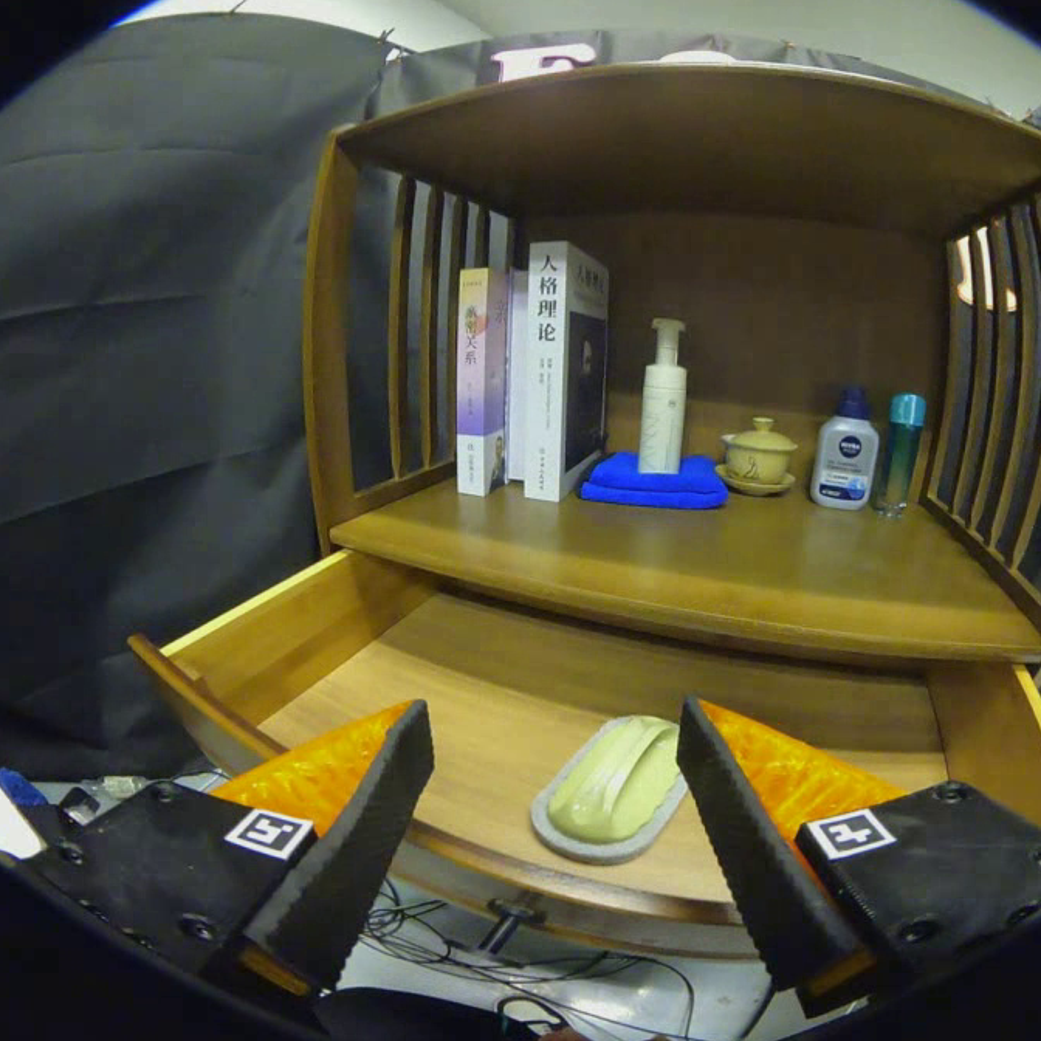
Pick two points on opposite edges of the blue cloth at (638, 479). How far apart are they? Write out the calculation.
Physical size ~ 12.6 cm
Endpoints: (588, 478), (723, 483)
Apparent size = sqrt((723 - 588)**2 + (483 - 478)**2) = 135 px
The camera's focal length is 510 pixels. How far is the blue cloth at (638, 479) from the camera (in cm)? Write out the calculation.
Depth = focal length * physical size / apparent size = 510 * 12.6 / 135 = 47.6 cm
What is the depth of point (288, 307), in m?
0.840
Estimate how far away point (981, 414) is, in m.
0.353
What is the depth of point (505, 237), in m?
0.564
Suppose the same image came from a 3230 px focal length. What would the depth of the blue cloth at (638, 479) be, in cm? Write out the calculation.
Depth = focal length * physical size / apparent size = 3230 * 12.6 / 135 = 301.5 cm
